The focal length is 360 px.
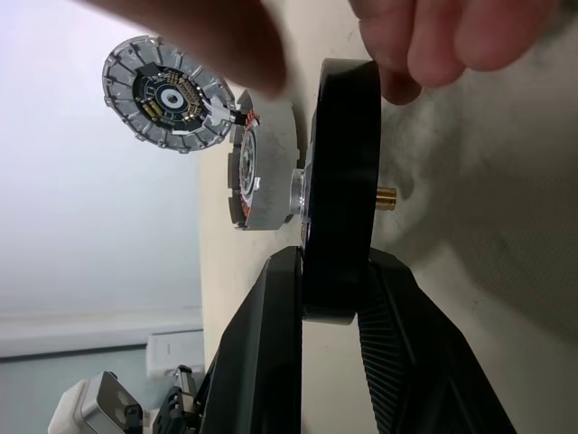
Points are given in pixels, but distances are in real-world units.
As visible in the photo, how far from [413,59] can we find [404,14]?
0.035 ft

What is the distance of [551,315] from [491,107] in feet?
0.174

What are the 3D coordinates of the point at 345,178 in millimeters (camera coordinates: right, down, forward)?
(12, -8, 74)

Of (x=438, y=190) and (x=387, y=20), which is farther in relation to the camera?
(x=438, y=190)

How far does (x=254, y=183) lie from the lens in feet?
0.751

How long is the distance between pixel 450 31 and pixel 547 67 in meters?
0.024

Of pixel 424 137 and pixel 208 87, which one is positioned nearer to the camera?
pixel 424 137

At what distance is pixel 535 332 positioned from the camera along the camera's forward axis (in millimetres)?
83

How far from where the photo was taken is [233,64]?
7.9cm

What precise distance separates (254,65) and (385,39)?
38 millimetres

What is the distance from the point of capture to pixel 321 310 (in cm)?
8.2

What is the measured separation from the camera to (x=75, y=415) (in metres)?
0.206

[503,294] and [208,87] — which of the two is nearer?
[503,294]

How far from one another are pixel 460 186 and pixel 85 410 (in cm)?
23.2

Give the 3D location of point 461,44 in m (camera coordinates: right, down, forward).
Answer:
(0.038, -0.037, 0.076)

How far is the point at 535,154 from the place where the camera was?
3.25 inches

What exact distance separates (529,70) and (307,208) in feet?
0.204

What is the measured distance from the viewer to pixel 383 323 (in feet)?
0.230

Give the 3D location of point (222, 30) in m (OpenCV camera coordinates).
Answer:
(-0.013, -0.038, 0.071)

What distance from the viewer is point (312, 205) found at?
75 mm

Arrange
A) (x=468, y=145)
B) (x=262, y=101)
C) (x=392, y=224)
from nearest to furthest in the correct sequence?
(x=468, y=145)
(x=392, y=224)
(x=262, y=101)

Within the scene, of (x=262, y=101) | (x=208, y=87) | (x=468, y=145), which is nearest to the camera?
(x=468, y=145)

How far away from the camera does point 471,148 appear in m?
0.099
